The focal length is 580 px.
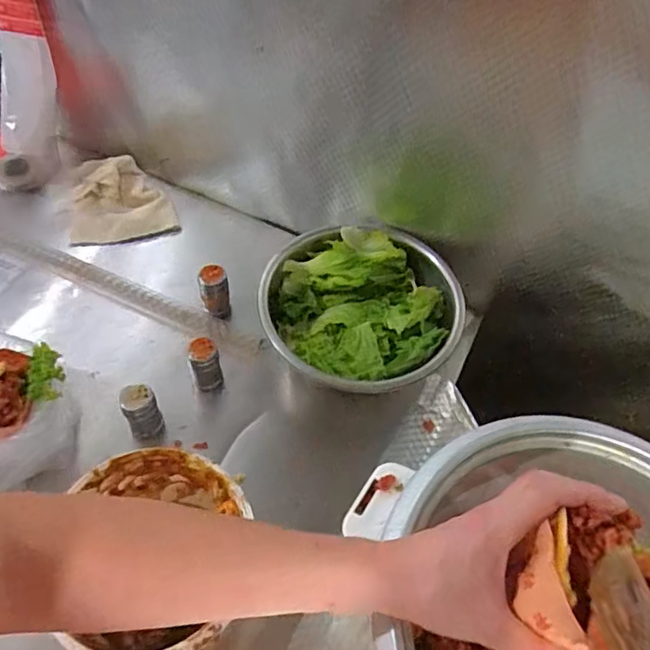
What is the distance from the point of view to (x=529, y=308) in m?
0.806

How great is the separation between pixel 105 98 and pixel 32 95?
12.9cm

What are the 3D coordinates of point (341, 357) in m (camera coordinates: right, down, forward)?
(0.022, 0.043, 0.768)

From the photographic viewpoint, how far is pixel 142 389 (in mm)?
694

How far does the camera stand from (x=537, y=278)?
31.07 inches

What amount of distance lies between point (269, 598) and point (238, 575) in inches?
1.04

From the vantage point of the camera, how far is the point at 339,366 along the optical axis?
76.1 cm

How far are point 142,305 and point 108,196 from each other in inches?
8.40

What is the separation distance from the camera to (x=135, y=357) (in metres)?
0.821

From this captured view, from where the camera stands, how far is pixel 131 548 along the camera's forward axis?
351 mm

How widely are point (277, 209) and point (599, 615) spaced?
2.382 ft

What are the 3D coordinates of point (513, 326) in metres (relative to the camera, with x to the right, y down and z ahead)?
(0.270, 0.003, 0.827)

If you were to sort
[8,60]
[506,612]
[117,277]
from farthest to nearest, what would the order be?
1. [8,60]
2. [117,277]
3. [506,612]

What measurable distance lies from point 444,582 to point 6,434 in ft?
1.646

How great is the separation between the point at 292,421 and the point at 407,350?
0.183 metres

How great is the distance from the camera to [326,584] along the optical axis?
1.221ft

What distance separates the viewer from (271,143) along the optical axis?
84.7 cm

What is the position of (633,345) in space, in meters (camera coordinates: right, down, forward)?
(0.408, 0.027, 0.762)

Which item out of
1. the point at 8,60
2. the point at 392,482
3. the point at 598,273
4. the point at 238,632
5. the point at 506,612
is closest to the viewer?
the point at 506,612

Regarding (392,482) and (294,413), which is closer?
(392,482)

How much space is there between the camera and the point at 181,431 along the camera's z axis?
2.469 feet

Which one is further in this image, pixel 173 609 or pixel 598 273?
pixel 598 273

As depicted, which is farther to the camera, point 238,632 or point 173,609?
point 238,632
